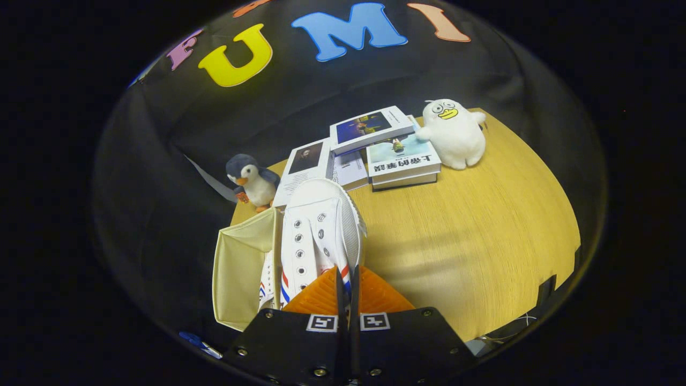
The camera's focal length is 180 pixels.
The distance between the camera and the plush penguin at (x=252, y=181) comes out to 472mm.
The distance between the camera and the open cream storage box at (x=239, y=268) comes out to 331mm.
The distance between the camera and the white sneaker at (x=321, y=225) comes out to 149mm.
